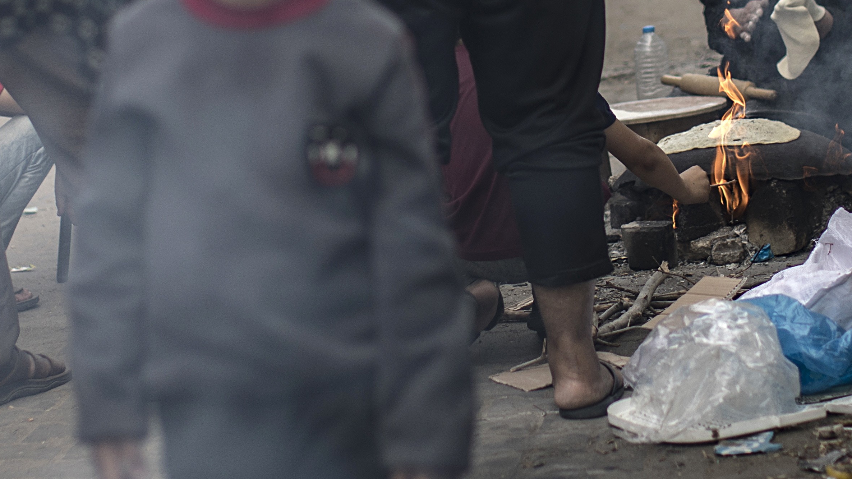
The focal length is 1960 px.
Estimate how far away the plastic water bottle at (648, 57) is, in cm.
709.0
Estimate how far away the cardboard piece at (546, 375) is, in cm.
470.3
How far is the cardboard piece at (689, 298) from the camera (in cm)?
518.0
